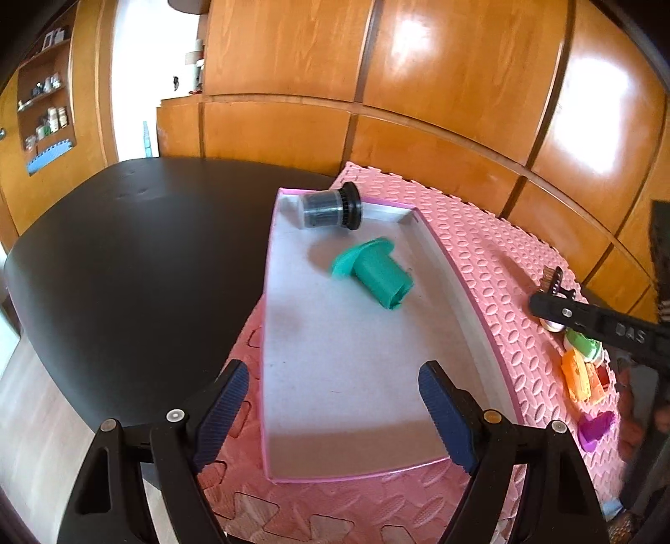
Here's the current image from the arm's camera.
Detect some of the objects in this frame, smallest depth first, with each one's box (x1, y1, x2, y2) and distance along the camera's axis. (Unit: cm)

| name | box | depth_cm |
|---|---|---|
| white shallow box | [261, 189, 518, 482] | 16.6 |
| green plastic object | [332, 237, 413, 309] | 22.4 |
| pink foam mat | [198, 163, 624, 544] | 34.2 |

